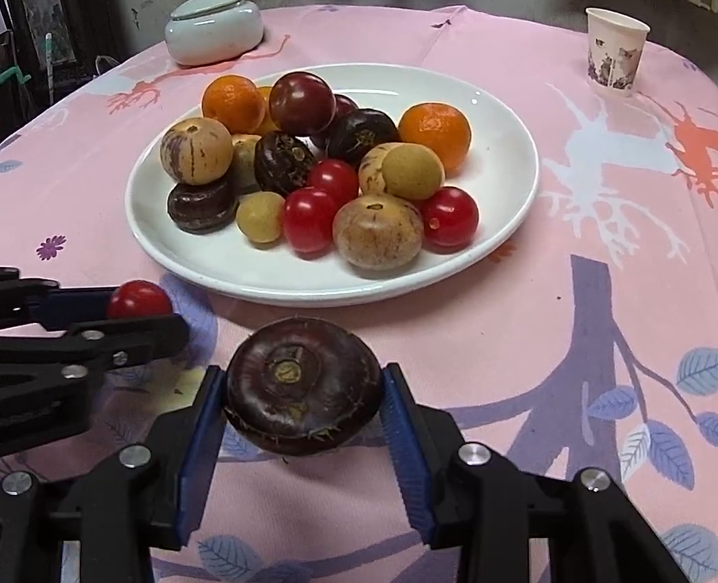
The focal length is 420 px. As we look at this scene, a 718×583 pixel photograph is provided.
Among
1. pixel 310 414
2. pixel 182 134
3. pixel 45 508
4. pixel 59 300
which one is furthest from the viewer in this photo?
pixel 182 134

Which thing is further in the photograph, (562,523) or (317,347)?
(317,347)

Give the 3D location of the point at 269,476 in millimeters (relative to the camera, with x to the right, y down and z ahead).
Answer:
(-33, 71, 148)

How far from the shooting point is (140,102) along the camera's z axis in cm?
39.5

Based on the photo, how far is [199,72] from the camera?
440 mm

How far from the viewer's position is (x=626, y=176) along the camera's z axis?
0.25 metres

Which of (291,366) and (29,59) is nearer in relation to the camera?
(291,366)

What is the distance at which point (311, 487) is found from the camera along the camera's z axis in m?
0.14

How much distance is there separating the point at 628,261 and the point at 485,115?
0.14 m

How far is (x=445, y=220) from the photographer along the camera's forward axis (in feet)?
0.63

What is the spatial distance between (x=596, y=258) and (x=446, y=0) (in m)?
0.99

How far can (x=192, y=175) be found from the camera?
20.6 cm

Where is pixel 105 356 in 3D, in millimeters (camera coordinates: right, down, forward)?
(-80, 22, 116)

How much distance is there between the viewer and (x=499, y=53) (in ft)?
1.34

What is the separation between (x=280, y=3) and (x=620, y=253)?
121.3 centimetres

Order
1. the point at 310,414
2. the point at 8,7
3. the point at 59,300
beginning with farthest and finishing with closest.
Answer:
1. the point at 8,7
2. the point at 59,300
3. the point at 310,414

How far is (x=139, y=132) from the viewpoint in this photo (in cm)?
34.2

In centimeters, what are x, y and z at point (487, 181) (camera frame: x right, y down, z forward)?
(8.0, -6.6, 24.3)

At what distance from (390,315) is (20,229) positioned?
0.995 ft

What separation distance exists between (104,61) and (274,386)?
1.48m

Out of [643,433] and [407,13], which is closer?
[643,433]

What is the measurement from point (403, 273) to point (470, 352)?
4.9 centimetres

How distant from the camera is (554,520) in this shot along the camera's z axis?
70 mm
